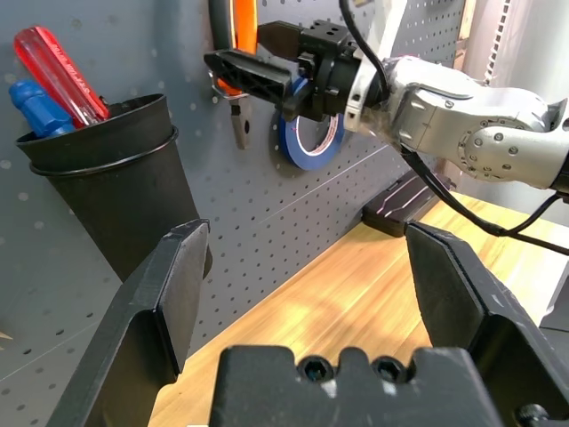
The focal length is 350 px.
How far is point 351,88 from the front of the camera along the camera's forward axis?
0.890ft

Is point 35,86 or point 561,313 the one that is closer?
point 35,86

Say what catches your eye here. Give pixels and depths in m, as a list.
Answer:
- blue tape roll [311,133]: 0.430 m

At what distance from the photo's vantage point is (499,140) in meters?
0.235

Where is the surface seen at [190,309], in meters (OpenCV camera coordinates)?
(-0.028, 0.029, 0.106)

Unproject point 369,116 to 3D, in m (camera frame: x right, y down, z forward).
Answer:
(0.069, -0.079, 0.283)

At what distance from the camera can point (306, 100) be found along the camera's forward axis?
29.2 centimetres

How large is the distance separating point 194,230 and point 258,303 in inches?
15.07

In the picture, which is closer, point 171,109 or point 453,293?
point 453,293

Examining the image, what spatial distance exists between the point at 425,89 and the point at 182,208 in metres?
0.190

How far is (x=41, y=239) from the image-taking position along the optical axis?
0.845 feet

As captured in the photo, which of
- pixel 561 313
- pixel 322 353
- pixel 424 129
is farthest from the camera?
pixel 561 313

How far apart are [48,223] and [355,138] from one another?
38.8 cm

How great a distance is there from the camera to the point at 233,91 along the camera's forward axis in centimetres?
31.3

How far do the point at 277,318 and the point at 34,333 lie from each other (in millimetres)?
267

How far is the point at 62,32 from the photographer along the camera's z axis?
227mm

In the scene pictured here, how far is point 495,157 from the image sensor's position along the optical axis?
24.1 cm

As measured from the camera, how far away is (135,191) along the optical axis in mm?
206
